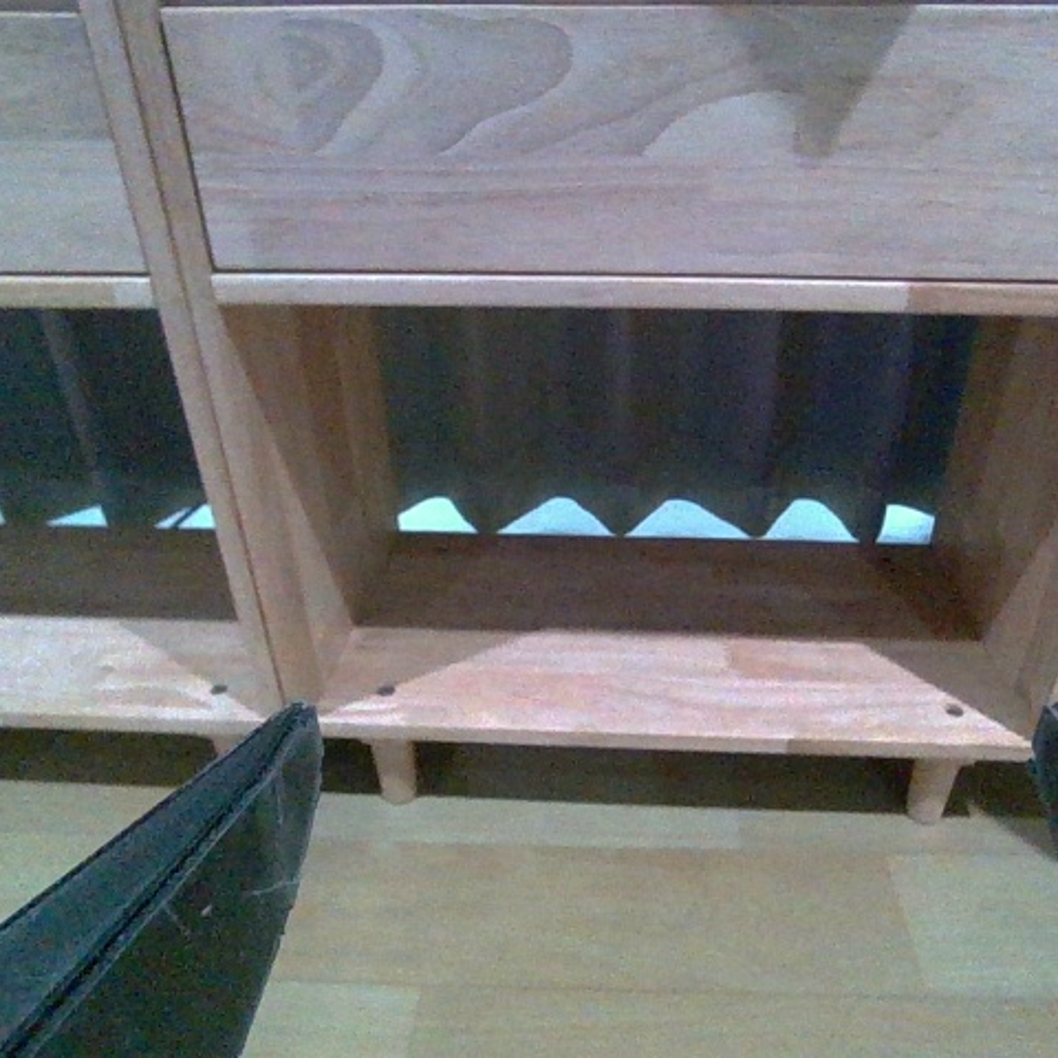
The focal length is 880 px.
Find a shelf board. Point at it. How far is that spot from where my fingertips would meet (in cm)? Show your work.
Where the fingertips would meet: pixel (669, 736), depth: about 10.0 cm
Shelf board: pixel (640, 644), depth: about 75.1 cm
Forward = object depth - fingertip depth = 75.1 - 10.0 = 65.1 cm
Right of the fingertips: about 2.6 cm
Down from the fingertips: about 6.7 cm
Distance = sqrt(forward^2 + right^2 + down^2) = sqrt(65.1^2 + 2.6^2 + 6.7^2) = 65.5 cm
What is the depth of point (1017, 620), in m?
0.680
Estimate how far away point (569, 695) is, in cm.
70.0
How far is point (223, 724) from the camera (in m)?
0.681
